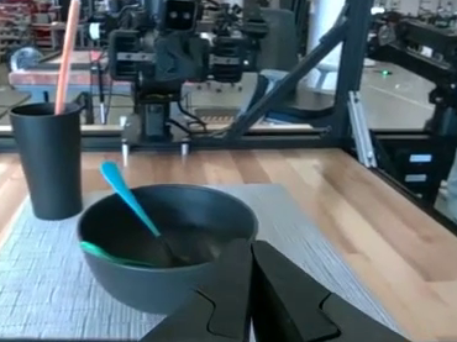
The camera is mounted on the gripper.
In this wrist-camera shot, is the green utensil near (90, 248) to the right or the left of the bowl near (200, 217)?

left

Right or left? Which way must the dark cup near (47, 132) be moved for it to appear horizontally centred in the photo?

right

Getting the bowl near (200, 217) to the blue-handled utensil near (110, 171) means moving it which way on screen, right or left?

left

